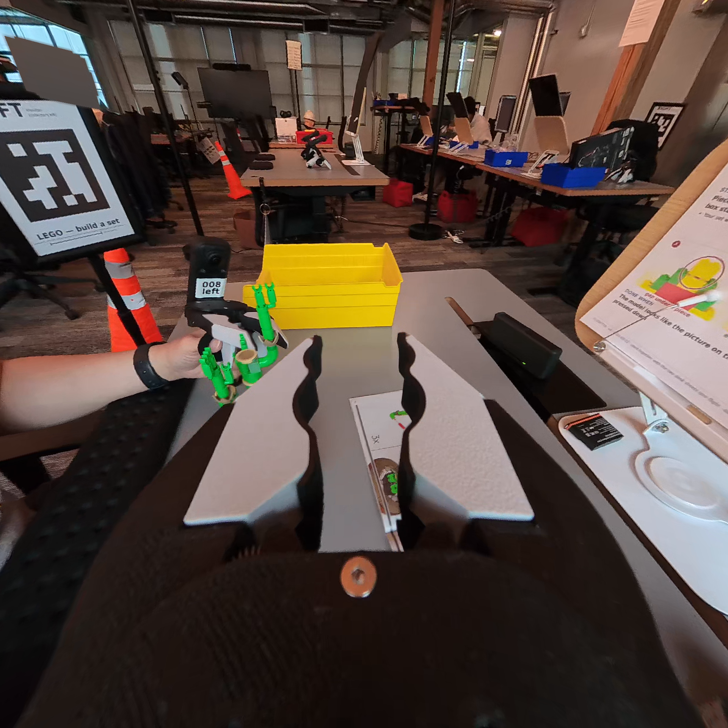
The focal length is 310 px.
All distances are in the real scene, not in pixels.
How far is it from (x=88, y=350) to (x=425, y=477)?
7.429 feet

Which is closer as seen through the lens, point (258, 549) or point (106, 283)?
point (258, 549)

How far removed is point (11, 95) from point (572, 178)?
2.33 m

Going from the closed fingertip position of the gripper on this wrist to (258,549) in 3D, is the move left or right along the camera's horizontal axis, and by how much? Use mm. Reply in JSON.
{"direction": "left", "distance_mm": 21}

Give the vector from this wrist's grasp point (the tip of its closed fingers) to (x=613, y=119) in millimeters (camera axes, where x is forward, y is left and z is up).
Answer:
(2404, -2092, 2036)

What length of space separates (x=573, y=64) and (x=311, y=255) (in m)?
7.19

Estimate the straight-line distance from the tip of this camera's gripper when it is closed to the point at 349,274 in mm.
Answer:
619

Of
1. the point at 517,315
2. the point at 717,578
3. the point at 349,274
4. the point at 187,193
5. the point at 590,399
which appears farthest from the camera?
the point at 187,193

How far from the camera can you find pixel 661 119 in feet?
8.38

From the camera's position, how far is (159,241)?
3146 mm

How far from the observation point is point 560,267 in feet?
8.87

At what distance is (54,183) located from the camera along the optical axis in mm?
643

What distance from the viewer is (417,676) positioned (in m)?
0.04

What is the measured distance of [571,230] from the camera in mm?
3109

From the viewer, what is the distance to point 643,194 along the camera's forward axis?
6.127ft

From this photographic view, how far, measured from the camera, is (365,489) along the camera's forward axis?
1.142ft

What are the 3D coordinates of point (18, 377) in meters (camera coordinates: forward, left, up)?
(0.398, 0.451, -0.017)

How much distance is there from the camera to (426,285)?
772 millimetres

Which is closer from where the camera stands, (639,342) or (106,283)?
(639,342)

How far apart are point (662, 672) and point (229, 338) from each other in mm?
358

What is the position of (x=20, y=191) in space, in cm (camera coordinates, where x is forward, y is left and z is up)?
(61.2, 68.8, 34.5)

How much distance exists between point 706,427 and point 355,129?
212.1cm

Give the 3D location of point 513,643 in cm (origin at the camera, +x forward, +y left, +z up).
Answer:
(4.3, -2.1, -3.9)

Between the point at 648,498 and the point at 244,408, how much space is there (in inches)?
17.73

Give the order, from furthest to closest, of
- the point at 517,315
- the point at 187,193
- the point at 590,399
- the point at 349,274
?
1. the point at 187,193
2. the point at 349,274
3. the point at 517,315
4. the point at 590,399

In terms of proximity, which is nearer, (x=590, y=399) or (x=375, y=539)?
(x=375, y=539)

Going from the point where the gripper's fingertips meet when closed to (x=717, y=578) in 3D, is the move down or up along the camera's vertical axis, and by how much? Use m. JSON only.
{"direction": "down", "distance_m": 0.210}
